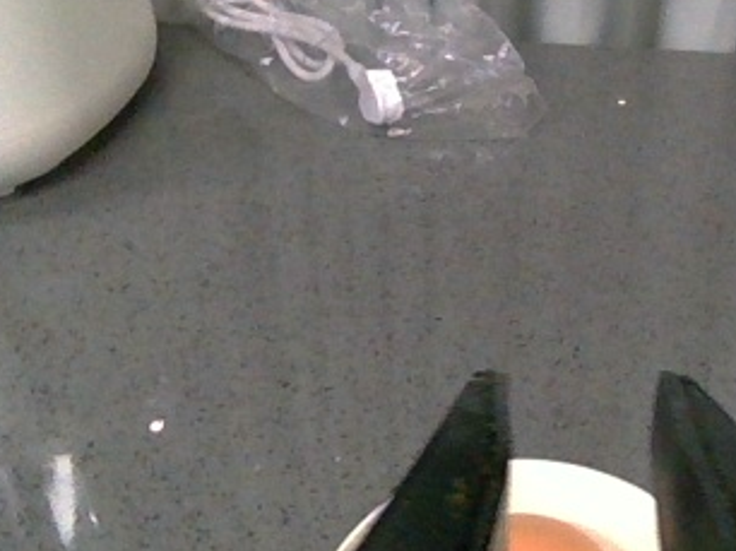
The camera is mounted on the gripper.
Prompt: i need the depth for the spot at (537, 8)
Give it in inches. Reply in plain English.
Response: It's roughly 26.4 in from the lens.

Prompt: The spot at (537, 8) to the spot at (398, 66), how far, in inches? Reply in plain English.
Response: I get 7.0 in.

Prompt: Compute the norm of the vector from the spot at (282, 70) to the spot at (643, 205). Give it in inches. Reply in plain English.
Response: Approximately 9.4 in.

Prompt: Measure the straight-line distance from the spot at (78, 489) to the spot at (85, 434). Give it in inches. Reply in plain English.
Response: Roughly 1.0 in in a straight line.

